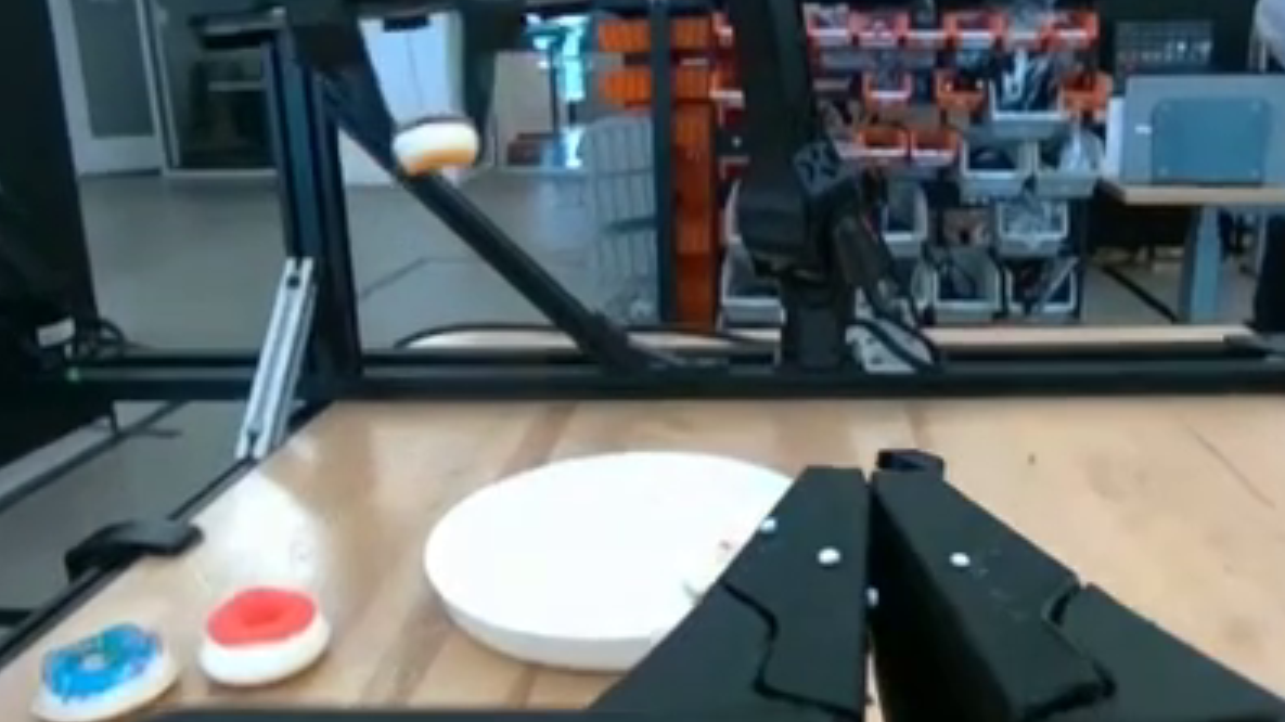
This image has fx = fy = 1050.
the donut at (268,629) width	4.7 centimetres
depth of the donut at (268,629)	43.4 centimetres
